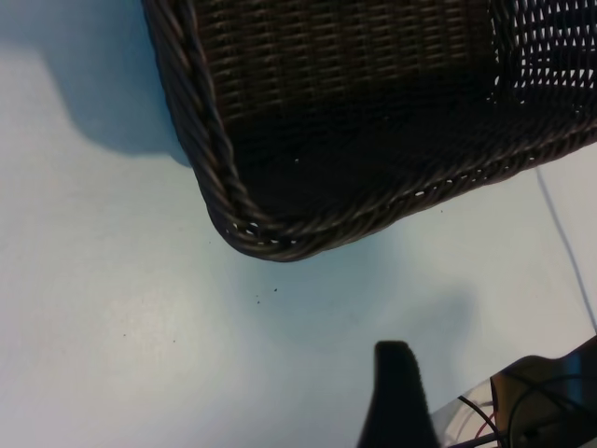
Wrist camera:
Query: How far is the basket near (281,243) from where the picture was taken (millimetres)?
Result: 168 mm
Query: If I'm looking through this camera, how far away is the point at (520,118) (millimetres)?
Result: 241 mm
Query: Which is further into the scene, the point at (367,346) or the point at (125,411)?
Result: The point at (367,346)
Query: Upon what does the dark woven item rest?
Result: A pale, flat surface
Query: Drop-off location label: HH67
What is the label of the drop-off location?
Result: HH67
Query: Checking: how far is the point at (13,179) from my camera right now (millimetres)?
Result: 184 mm
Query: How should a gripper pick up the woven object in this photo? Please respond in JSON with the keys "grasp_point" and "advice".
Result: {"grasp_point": "the rim", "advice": "Pinch the rim firmly yet gently, and lift slowly while keeping it level."}
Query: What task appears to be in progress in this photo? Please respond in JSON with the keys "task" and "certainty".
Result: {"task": "possibly approaching the basket to place something in it or to move it", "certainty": "low"}
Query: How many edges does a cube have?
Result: Twelve
